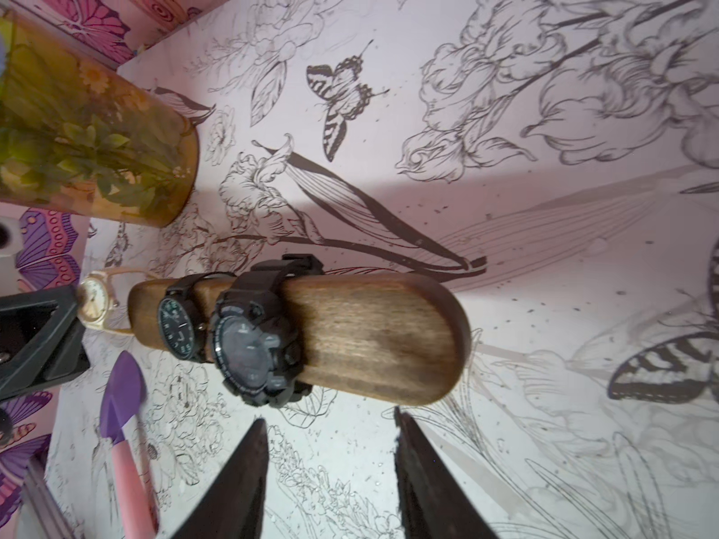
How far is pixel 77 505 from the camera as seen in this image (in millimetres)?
413

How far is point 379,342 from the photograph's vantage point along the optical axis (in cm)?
12.5

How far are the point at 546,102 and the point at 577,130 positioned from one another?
2.3 cm

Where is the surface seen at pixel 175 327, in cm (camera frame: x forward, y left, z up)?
(17.7, 11.4, -3.3)

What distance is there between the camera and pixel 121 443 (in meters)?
0.328

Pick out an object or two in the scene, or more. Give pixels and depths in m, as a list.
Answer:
- chunky black watch (252, 346): 0.136 m
- stand (352, 335): 0.130 m
- slim black watch (179, 325): 0.175 m
- cream-strapped watch (95, 298): 0.200 m

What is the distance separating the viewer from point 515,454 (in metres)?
0.173

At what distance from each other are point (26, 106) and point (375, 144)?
0.926 ft

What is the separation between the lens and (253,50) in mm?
320

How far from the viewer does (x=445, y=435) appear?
19.0 cm

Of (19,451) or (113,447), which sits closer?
(113,447)

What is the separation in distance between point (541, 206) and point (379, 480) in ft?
0.615

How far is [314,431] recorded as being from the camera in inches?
9.22

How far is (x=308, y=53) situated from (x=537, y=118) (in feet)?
0.683

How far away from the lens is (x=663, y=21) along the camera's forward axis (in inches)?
6.40

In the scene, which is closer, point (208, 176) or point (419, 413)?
point (419, 413)

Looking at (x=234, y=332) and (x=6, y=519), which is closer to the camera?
(x=234, y=332)

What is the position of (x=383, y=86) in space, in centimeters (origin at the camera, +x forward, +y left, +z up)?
(23.6, -1.7, 13.2)
